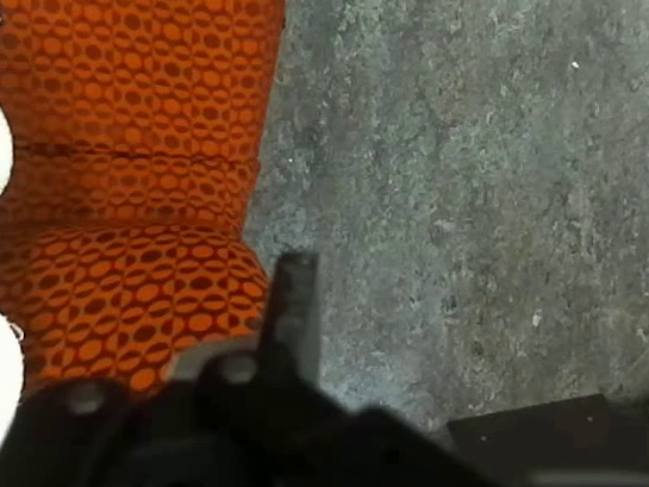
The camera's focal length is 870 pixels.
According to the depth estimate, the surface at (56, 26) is 0.657 m from the camera.
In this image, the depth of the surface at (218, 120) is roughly 0.693 m.
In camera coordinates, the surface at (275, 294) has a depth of 0.137 m.
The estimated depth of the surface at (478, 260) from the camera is 1.414 m.
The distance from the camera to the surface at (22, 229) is 0.591 m.
